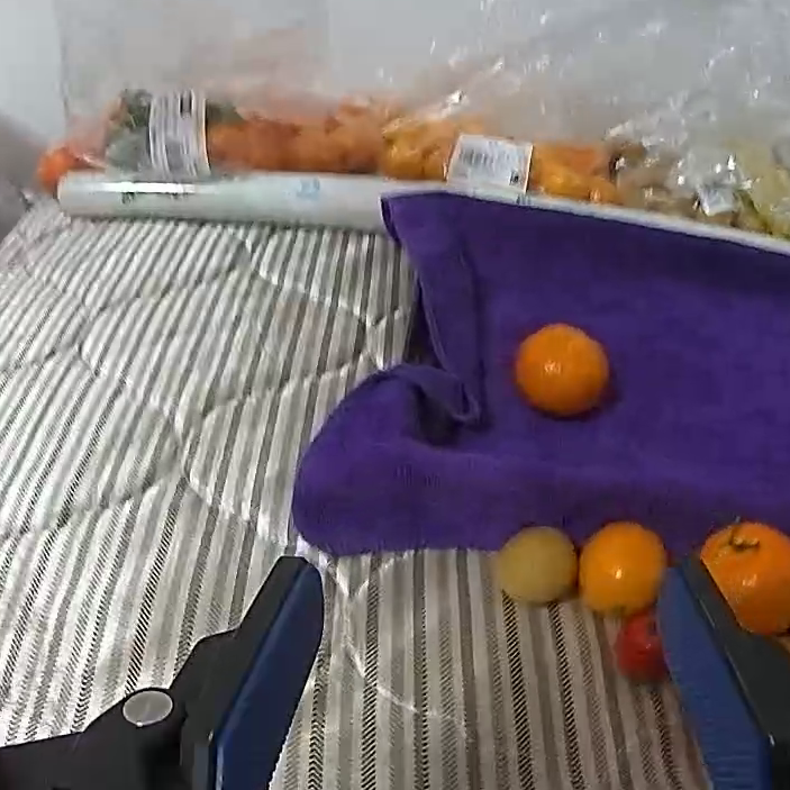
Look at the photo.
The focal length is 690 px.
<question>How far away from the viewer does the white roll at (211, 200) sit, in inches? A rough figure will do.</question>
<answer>15 in</answer>
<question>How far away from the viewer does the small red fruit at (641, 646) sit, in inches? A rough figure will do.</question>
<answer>8 in</answer>
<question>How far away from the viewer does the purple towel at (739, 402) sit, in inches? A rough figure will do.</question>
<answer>13 in</answer>
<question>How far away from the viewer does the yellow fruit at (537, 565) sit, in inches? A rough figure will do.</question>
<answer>9 in</answer>
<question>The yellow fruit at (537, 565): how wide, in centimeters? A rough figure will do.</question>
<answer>3 cm</answer>
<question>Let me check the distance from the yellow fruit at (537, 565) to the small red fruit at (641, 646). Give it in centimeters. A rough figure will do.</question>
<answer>4 cm</answer>
